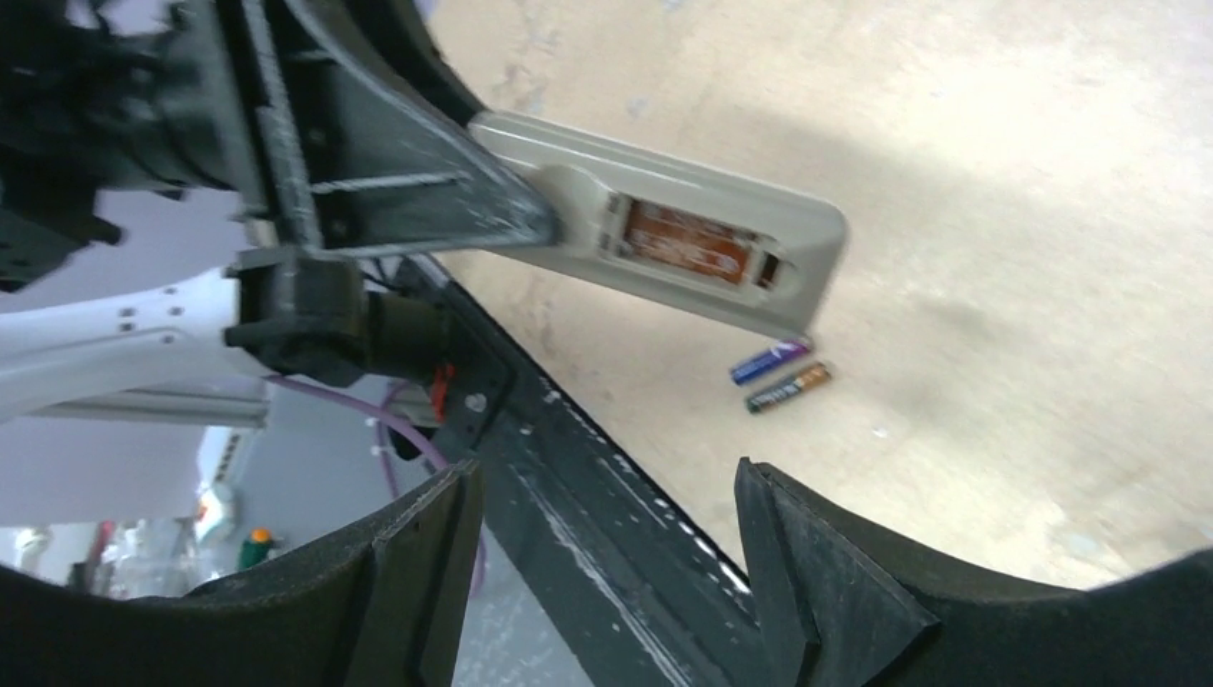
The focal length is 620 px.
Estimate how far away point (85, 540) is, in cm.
125.0
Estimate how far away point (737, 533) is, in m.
0.314
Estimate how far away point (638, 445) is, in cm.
36.3
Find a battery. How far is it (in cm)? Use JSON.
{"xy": [814, 375], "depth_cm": 28.9}
